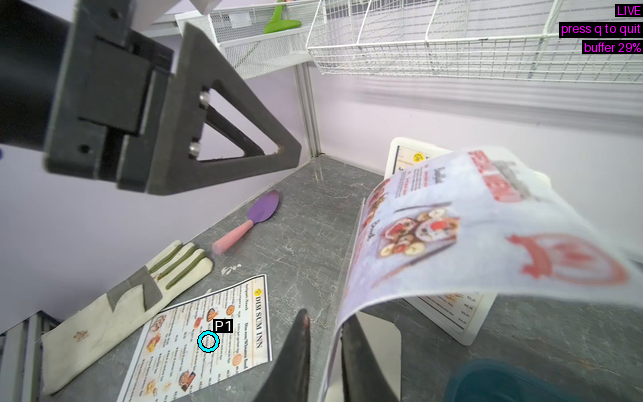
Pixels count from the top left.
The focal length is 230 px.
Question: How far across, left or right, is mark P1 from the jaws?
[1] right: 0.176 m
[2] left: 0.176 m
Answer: 2

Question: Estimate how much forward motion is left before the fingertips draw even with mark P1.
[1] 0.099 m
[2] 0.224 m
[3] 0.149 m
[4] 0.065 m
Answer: 3

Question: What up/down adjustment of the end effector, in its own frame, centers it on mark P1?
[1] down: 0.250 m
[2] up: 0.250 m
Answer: 1

